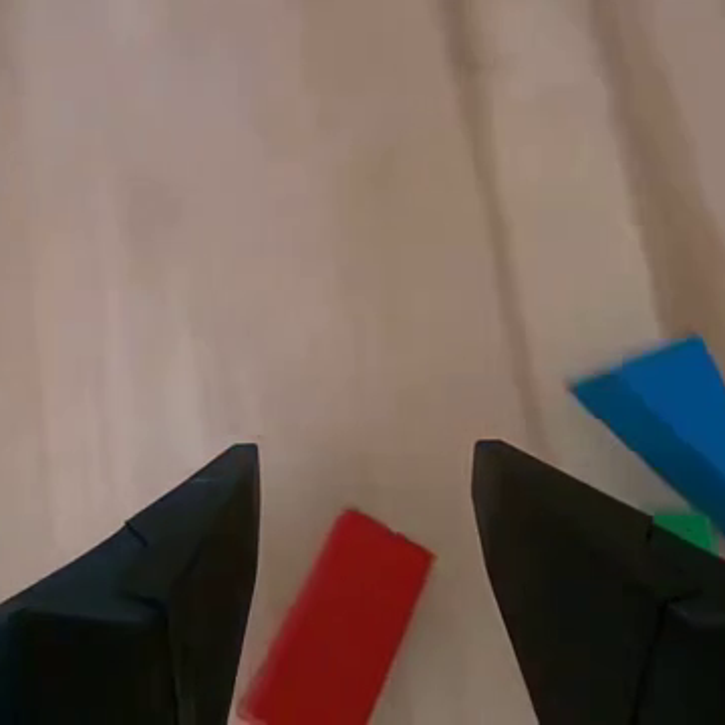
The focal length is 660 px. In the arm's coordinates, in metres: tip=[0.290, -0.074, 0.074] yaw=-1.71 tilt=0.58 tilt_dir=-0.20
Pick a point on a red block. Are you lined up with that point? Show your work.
Red block: pixel (341, 617)
Spot straight below the gripper: (331, 499)
Error right in the picture ~ 0.000 m
Error up in the picture ~ -0.029 m
Picture right, in the arm's axes = (cos(yaw), sin(yaw)) = (cos(-1.71), sin(-1.71)) = (-0.139, -0.990)
Picture up, in the arm's axes = (-sin(yaw), cos(yaw)) = (0.990, -0.139)
Move = error right * picture right + error up * picture up = 0.000 * (-0.139, -0.990) + (-0.029) * (0.990, -0.139) = (-0.029, 0.004) m
Goal = tip + move = (0.290, -0.074) + (-0.029, 0.004) = (0.261, -0.070) m
Distance to move = sqrt((-0.029)**2 + 0.004**2) = 0.029 m
Lined up (within 0.02 m)? 0.029 >= 0.02, so no
